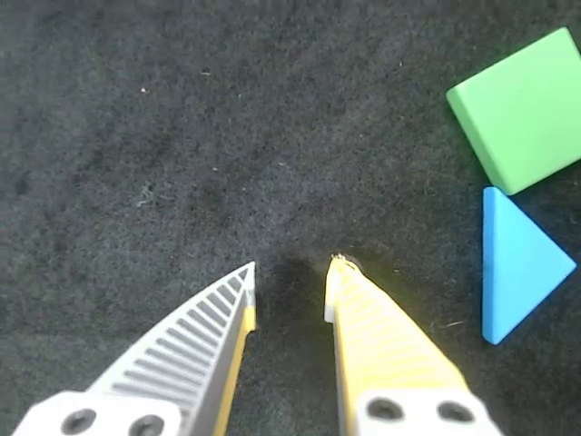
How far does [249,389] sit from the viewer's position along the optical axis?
5.40 inches

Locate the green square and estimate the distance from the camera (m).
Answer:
(522, 108), 0.115 m

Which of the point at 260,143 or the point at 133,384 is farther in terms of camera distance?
the point at 260,143

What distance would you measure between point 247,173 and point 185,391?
69mm

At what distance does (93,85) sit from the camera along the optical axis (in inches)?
5.07

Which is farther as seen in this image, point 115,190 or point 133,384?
point 115,190

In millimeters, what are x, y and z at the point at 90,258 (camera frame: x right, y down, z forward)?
(-62, 15, 135)

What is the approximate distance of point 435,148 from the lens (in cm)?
12.6

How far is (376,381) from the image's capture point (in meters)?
0.085

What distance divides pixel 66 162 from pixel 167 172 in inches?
1.28

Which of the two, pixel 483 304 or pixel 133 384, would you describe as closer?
pixel 133 384

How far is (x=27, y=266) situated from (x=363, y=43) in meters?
0.128

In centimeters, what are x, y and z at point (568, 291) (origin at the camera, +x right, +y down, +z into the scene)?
(8.9, 2.4, 12.8)

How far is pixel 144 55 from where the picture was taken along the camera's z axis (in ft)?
0.416

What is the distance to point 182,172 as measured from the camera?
0.428 ft

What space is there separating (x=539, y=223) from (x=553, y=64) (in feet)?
0.152

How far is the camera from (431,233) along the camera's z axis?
0.128 m

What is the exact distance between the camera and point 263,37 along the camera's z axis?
0.125 metres
